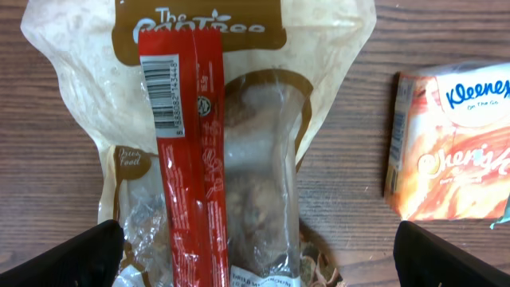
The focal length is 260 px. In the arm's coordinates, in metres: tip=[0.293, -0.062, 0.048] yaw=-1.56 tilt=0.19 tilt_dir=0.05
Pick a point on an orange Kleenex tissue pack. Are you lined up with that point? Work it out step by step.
Orange Kleenex tissue pack: at (449, 175)
Where the gripper would land: (254, 199)
Offset right in the image ~ 0.093 m
Offset up in the image ~ 0.011 m
Image right, in the arm's axes = (cos(yaw), sin(yaw)) = (cos(-1.56), sin(-1.56)) = (0.011, -1.000)
Image up, in the arm's axes = (-sin(yaw), cos(yaw)) = (1.000, 0.011)
Move = offset right * image right + offset up * image up = 0.093 * (0.011, -1.000) + 0.011 * (1.000, 0.011) = (0.012, -0.093) m
New position = tip + move = (0.293, -0.062) + (0.012, -0.093) = (0.305, -0.155) m
Distance to move = sqrt(0.012**2 + (-0.093)**2) = 0.094 m
Lined up (within 0.02 m)? 0.094 >= 0.02, so no
